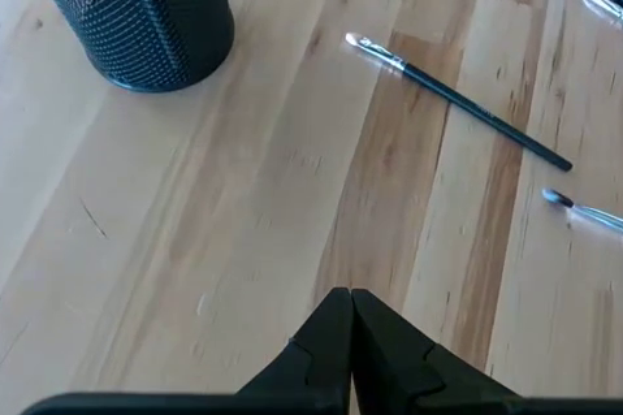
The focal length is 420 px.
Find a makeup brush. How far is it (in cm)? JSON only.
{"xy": [359, 40], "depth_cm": 24.0}
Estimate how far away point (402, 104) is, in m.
0.230
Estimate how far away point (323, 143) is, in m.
0.220
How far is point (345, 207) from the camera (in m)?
0.210
